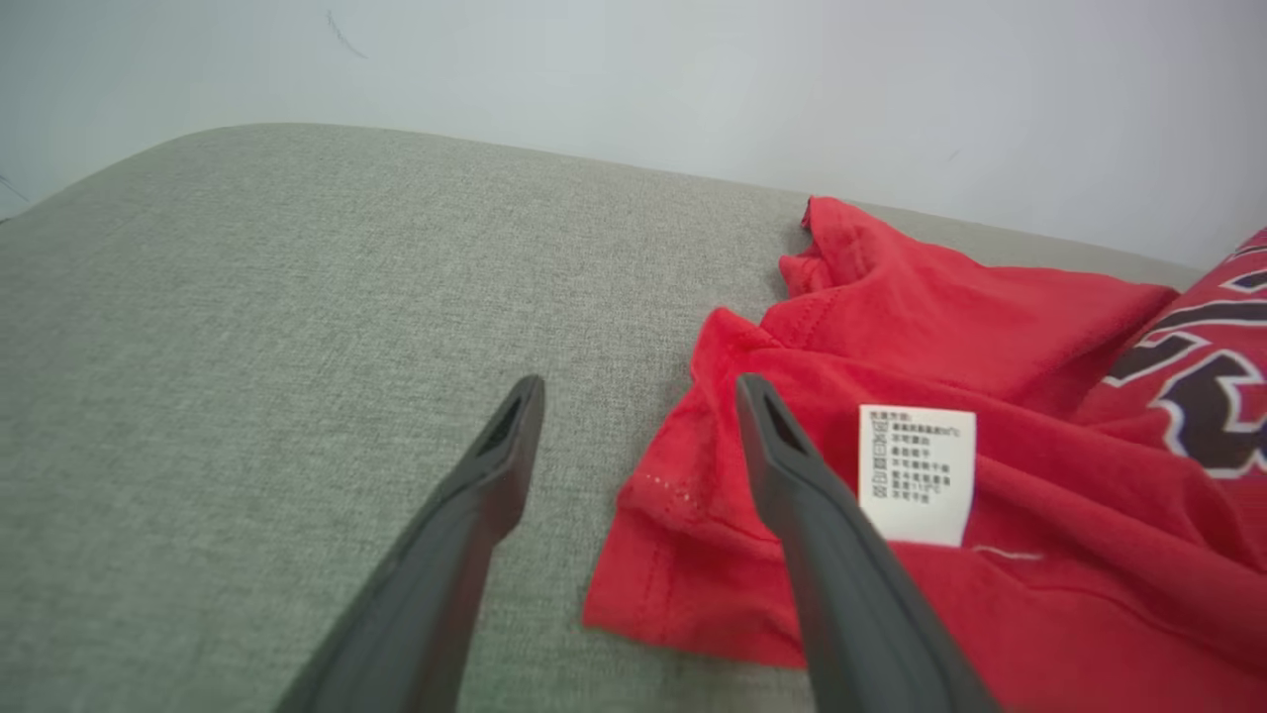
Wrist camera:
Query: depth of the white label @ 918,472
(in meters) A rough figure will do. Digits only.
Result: 0.11
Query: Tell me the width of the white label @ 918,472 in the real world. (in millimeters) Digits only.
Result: 28
